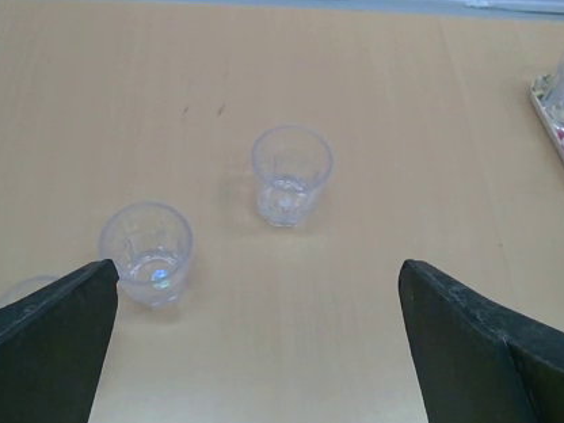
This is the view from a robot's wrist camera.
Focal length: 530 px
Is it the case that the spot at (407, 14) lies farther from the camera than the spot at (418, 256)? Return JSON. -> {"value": true}
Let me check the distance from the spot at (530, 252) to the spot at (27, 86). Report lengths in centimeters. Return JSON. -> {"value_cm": 49.9}
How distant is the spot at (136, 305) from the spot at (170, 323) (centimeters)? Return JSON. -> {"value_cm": 3.1}
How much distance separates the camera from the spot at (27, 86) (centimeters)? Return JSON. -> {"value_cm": 51.4}
